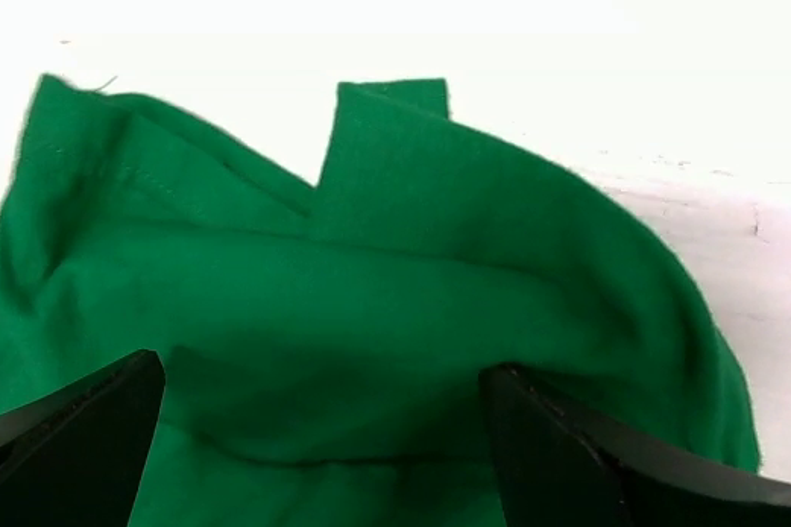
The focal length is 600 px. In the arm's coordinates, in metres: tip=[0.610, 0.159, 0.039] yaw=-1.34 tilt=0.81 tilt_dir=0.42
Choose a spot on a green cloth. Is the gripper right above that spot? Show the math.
Green cloth: at (325, 319)
Spot straight below the gripper: (319, 363)
Gap right in the picture ≈ 0.003 m
Gap up in the picture ≈ 0.012 m
Picture right, in the arm's axes = (cos(yaw), sin(yaw)) = (cos(-1.34), sin(-1.34)) = (0.229, -0.973)
Picture up, in the arm's axes = (-sin(yaw), cos(yaw)) = (0.973, 0.229)
Move = gap right * picture right + gap up * picture up = 0.003 * (0.229, -0.973) + 0.012 * (0.973, 0.229) = (0.012, 0.000) m
New position = tip + move = (0.610, 0.159) + (0.012, 0.000) = (0.622, 0.159) m
Length of the move = sqrt(0.012^2 + 0.000^2) = 0.012 m
Lined up (within 0.02 m)? 0.012 < 0.02, so yes
